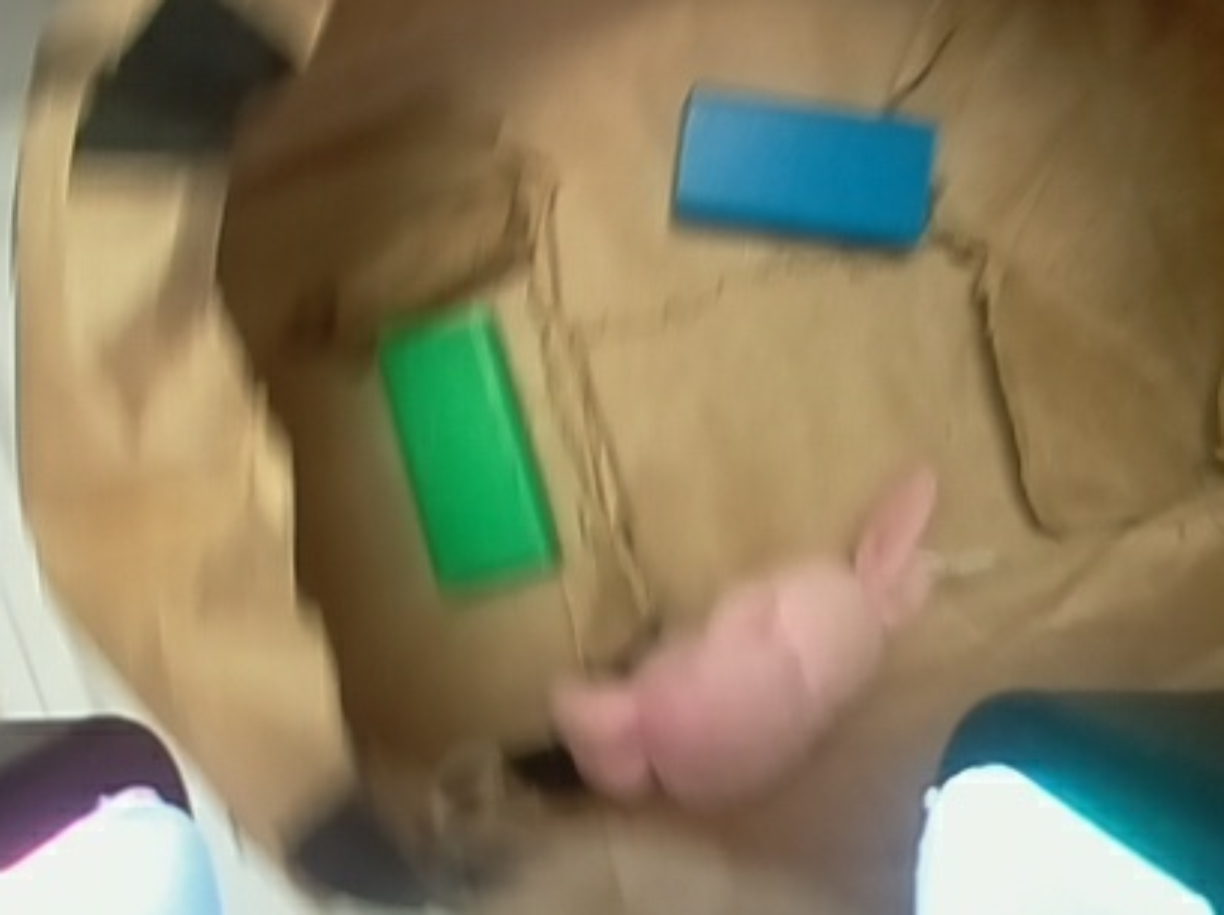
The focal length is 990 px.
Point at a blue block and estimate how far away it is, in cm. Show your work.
Pixel: (779, 168)
Endpoints: (681, 153), (927, 185)
Size in pixels = √((927 − 681)² + (185 − 153)²) = 248 px
Real size ≈ 6.1 cm
Distance from the camera = focal length × real size / size in pixels = 990 × 6.1 / 248 = 24.4 cm
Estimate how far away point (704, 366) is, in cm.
25.7
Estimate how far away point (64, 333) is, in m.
0.142
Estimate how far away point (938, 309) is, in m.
0.255
